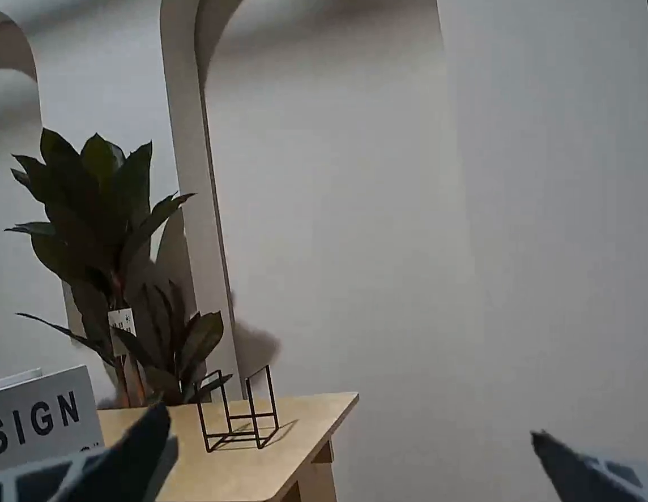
Which of pixel (502, 46) and pixel (429, 230) is at the front, depth-wise?
=> Pixel (502, 46)
Taking depth into account, what's the distance between pixel (429, 230) and pixel (114, 313) in feet? Round it.
=> 3ft
Work out how far pixel (261, 96) is from pixel (348, 462). I need it in feet. Round it.
=> 4ft
Please tell me the depth of pixel (87, 97) as seen from the camera. I need it in feet. Round it.
=> 6ft
Estimate the distance between the camera and pixel (555, 99). I need it in feet. Round it.
=> 4ft
Please tell me the depth of pixel (261, 96) as seen from the camera. I need it in feet. Round it.
=> 6ft
How far is it from pixel (555, 99) over to pixel (87, 97) in feet? Round it.
=> 4ft
Find the depth of pixel (348, 462). I need it in feet. Round it.
=> 5ft
